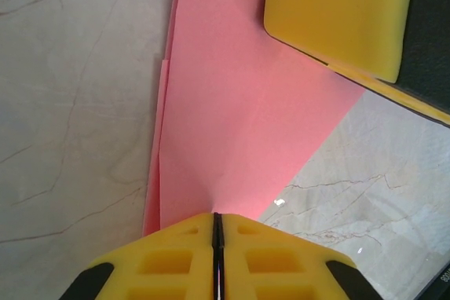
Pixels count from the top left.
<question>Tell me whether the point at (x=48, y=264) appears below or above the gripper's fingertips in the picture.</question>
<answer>below</answer>
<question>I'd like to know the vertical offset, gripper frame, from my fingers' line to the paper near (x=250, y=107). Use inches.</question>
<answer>up by 1.2 inches</answer>
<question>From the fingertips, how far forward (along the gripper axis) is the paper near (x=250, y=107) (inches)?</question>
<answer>about 0.9 inches</answer>
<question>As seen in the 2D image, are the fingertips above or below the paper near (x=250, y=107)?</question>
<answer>below</answer>
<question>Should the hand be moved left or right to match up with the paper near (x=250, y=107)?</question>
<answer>right</answer>
